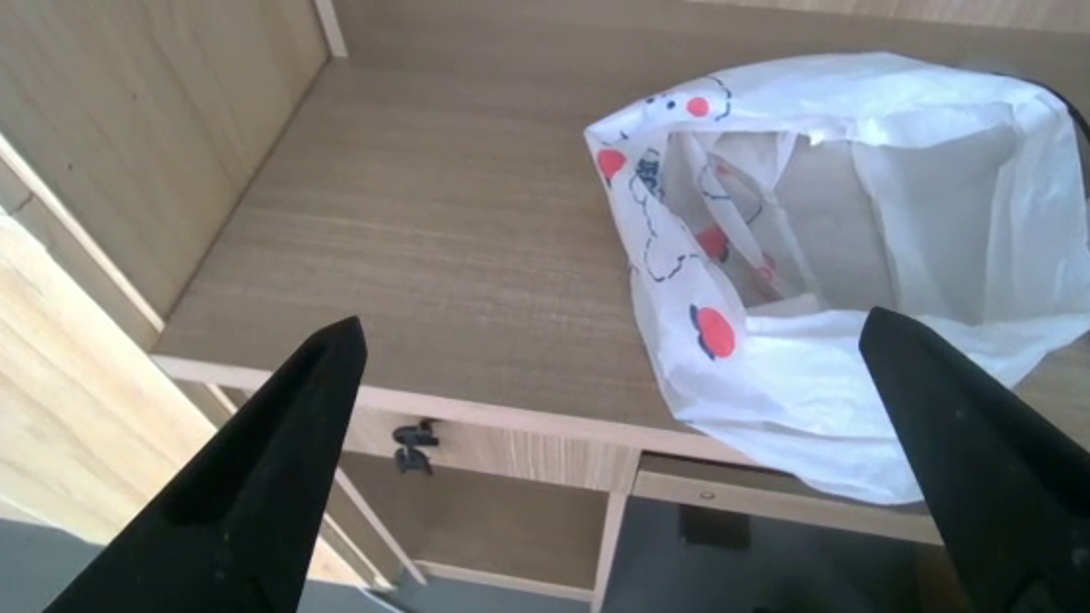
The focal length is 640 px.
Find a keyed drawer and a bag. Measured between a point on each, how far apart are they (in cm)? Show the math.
Keyed drawer: pixel (497, 450), depth ≈ 48.1 cm
Bag: pixel (837, 185), depth ≈ 48.1 cm
Gap across the image ≈ 32.7 cm
Depth gap = 48.1 - 48.1 = 0.0 cm
Straight-line distance = √(gap across the image² + depth gap²) = √(32.7² + 0.0²) = 32.7 cm
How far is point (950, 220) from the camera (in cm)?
44.1
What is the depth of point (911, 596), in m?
1.011
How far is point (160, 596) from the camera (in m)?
0.072
